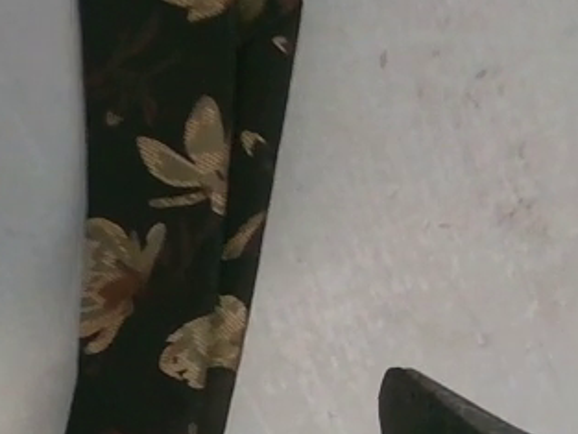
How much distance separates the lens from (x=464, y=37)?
8.44 inches

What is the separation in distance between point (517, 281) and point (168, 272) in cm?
9.9

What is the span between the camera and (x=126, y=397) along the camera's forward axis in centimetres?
18.6

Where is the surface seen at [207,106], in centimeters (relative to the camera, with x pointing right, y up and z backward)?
(-2.0, 2.6, -18.9)

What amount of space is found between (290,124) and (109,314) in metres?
0.067

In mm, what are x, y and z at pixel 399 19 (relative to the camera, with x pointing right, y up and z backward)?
(26, 49, -210)

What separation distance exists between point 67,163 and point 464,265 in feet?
0.360

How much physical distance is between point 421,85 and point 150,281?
0.086 meters

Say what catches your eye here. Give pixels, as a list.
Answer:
- tie [192,163]

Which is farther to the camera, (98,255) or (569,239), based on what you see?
(569,239)

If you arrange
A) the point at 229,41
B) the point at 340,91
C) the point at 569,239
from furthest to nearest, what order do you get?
the point at 569,239, the point at 340,91, the point at 229,41

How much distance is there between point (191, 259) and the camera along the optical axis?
0.192 meters

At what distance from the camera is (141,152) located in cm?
19.0

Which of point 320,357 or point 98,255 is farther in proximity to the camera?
point 320,357

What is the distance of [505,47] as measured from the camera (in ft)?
0.712

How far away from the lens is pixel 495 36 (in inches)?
8.50

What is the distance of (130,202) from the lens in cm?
19.2

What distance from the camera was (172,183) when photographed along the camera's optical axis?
191 mm
